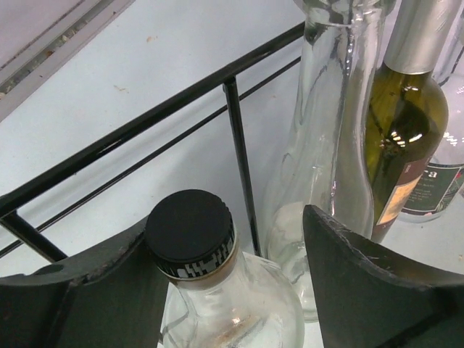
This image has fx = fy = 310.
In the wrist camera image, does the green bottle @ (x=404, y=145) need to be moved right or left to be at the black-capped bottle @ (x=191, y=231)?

left

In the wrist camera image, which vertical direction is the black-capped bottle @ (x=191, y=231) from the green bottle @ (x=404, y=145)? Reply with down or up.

down

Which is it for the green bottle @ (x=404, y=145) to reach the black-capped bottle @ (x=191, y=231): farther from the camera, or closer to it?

closer

